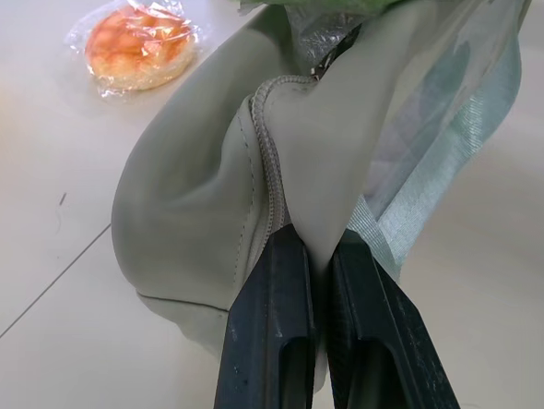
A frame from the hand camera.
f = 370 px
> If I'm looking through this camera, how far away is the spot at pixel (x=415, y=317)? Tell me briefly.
Roughly 64 millimeters from the viewpoint.
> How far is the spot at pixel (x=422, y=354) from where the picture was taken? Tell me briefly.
Approximately 58 millimeters.
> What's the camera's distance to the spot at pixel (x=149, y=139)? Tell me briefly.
Close to 106 millimeters.
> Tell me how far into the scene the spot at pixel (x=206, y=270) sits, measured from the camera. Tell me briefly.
Roughly 112 millimeters.
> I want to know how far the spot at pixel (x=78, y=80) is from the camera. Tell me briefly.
Around 335 millimeters.
